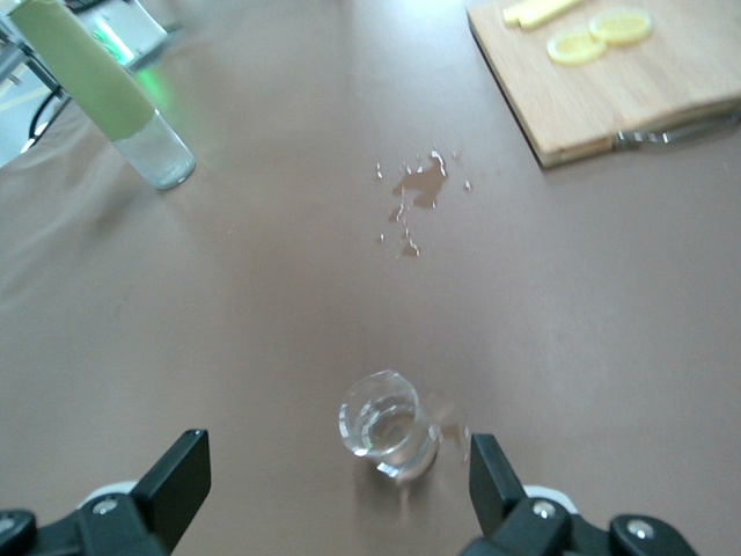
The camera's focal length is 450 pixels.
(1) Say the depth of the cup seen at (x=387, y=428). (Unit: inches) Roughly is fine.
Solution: 12 inches
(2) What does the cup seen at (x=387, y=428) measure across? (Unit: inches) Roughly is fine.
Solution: 2 inches
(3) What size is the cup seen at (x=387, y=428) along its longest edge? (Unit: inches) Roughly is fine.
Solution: 3 inches
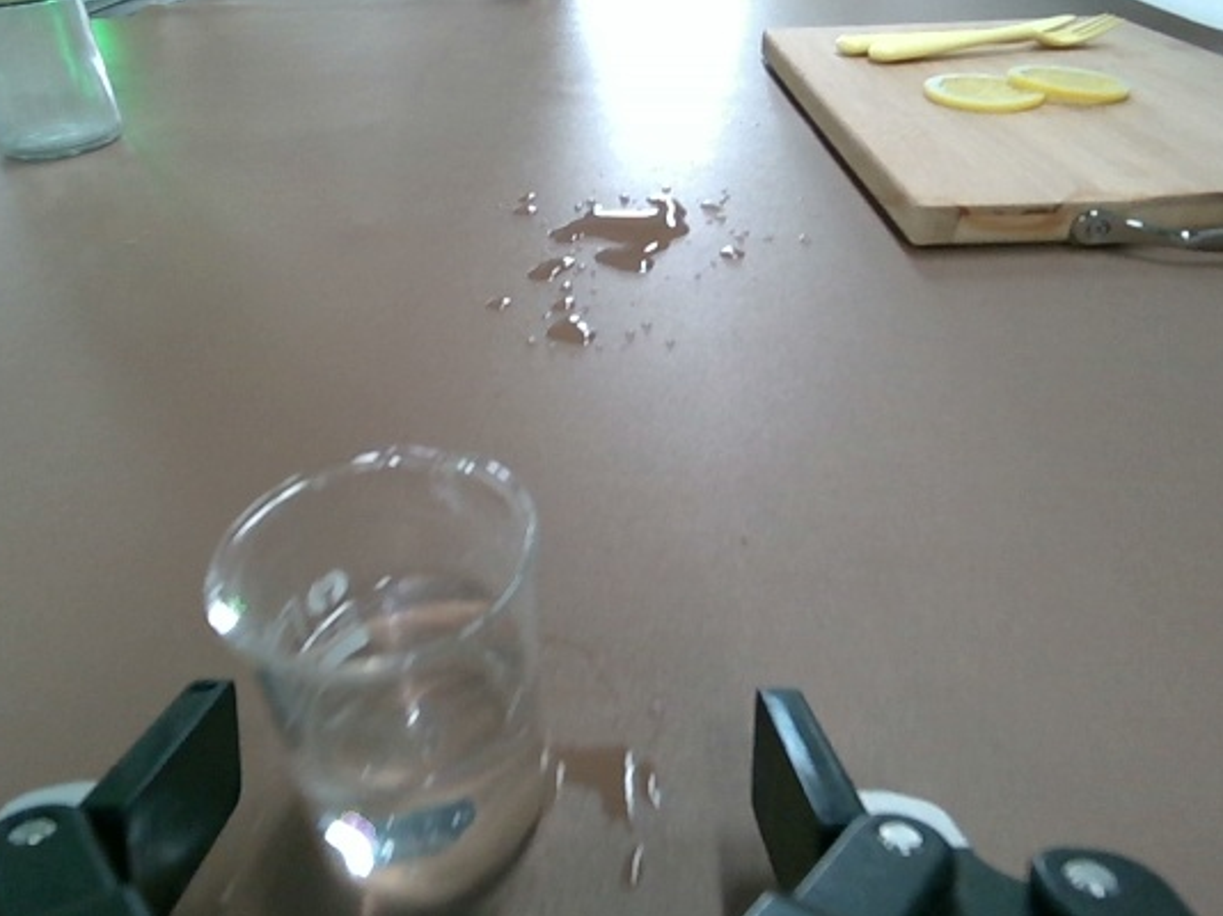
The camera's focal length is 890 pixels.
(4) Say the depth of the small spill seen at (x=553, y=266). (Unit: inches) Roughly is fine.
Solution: 14 inches
